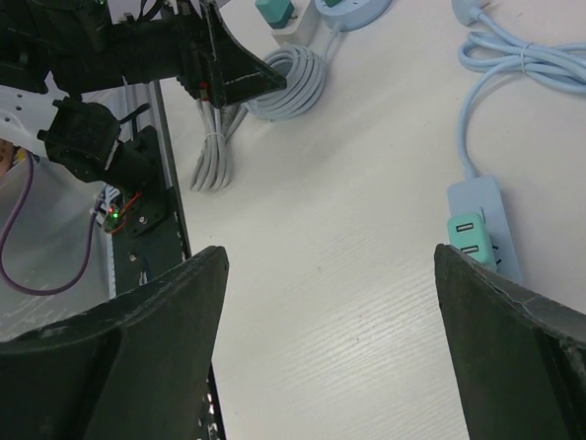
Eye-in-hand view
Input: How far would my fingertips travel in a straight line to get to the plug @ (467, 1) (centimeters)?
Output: 41.8 cm
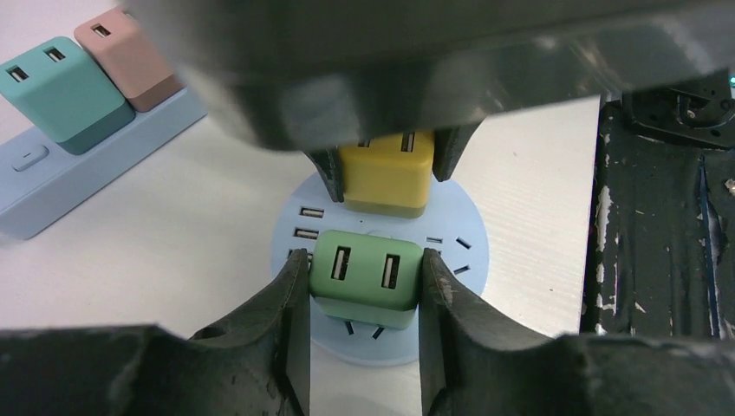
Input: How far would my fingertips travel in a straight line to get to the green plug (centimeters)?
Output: 2.1 cm
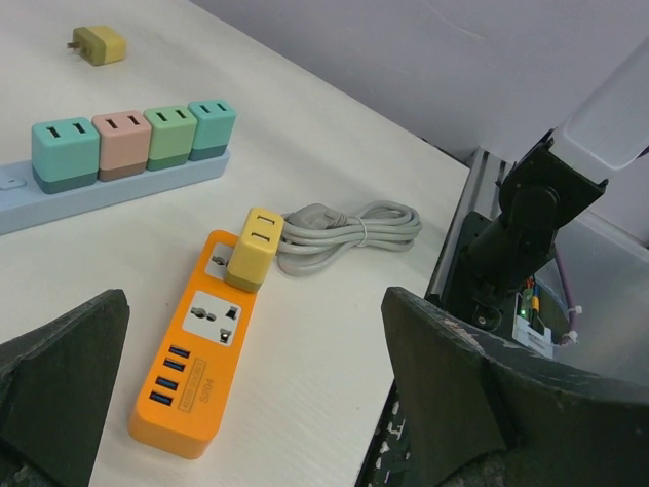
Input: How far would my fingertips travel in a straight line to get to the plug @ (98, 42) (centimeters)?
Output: 44.9 cm
